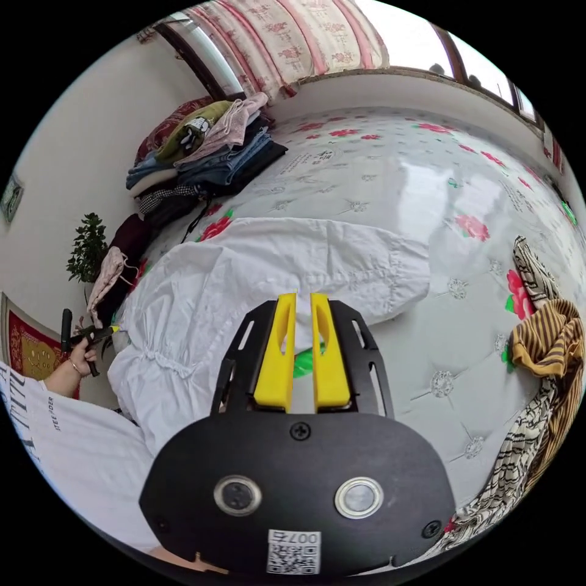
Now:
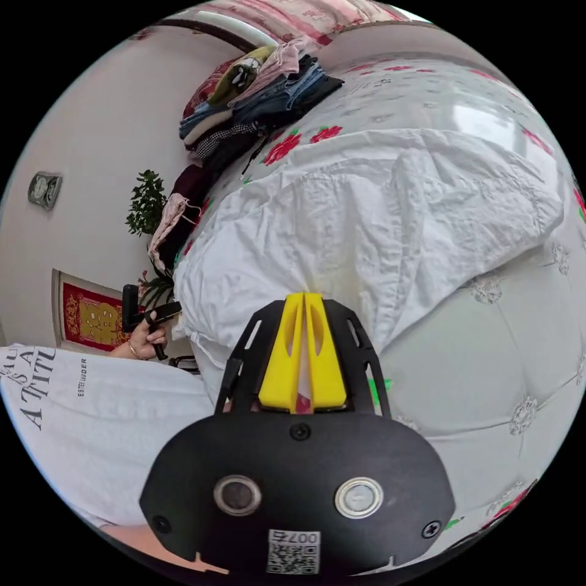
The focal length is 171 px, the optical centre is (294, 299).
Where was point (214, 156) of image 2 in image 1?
[156, 213]
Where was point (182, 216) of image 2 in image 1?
[120, 277]
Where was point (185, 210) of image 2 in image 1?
[123, 271]
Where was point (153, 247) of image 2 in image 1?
[92, 306]
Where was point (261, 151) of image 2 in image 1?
[197, 224]
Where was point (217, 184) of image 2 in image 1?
[155, 243]
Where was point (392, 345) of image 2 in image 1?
hidden
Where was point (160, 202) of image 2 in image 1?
[101, 249]
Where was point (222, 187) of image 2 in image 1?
[159, 253]
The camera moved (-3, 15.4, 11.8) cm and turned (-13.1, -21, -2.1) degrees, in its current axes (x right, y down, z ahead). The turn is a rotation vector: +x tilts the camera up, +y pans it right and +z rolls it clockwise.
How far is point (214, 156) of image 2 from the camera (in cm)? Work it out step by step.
Same point in image 1: (156, 213)
Lens distortion: too large to triangulate
Depth by eye ≈ 86.6 cm
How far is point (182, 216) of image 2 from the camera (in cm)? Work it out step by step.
Same point in image 1: (120, 277)
Lens distortion: too large to triangulate
Depth by eye ≈ 86.8 cm
